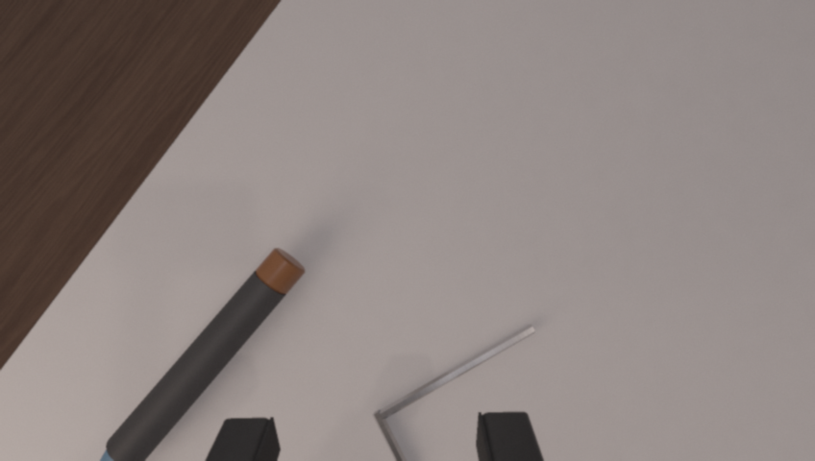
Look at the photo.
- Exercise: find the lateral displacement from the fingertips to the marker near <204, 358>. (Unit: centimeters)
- left 7.6 cm
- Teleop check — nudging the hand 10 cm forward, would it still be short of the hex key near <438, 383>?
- no
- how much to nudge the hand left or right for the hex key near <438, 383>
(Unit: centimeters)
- right 2.3 cm
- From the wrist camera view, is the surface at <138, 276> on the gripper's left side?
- yes
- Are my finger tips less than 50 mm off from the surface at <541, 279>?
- no
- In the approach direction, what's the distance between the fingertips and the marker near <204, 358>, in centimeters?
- 4.7 cm
